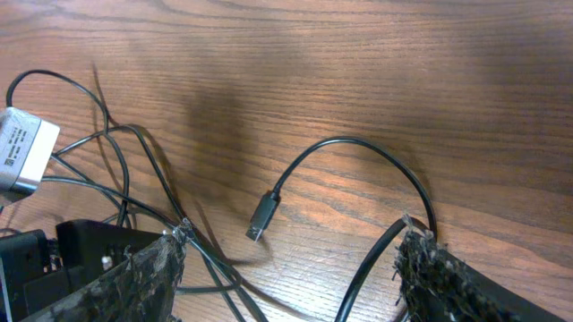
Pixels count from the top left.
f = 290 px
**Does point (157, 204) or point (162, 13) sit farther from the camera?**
Point (162, 13).

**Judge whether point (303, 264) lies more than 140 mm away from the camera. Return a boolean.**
True

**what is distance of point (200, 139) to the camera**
295 mm.

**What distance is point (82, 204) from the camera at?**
329 mm.

